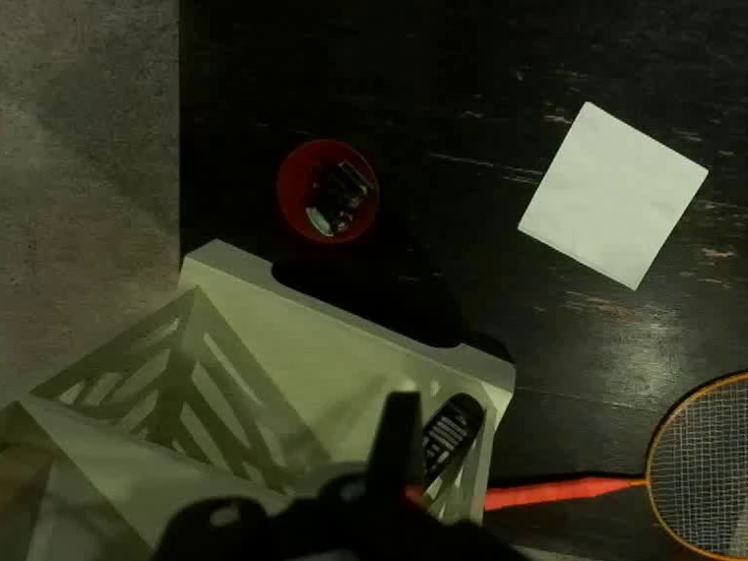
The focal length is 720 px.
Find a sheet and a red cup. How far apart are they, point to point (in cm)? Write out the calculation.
Sheet: pixel (612, 195), depth ≈ 86.4 cm
Red cup: pixel (294, 188), depth ≈ 86.6 cm
Difference across the image ≈ 38.1 cm
Depth difference = 86.6 - 86.4 = 0.2 cm
Distance = √(difference across the image² + depth difference²) = √(38.1² + 0.2²) = 38.1 cm
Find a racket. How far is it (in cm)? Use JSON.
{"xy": [733, 460], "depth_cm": 97.9}
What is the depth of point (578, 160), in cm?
85.4
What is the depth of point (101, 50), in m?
1.30
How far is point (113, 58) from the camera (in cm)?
130.7
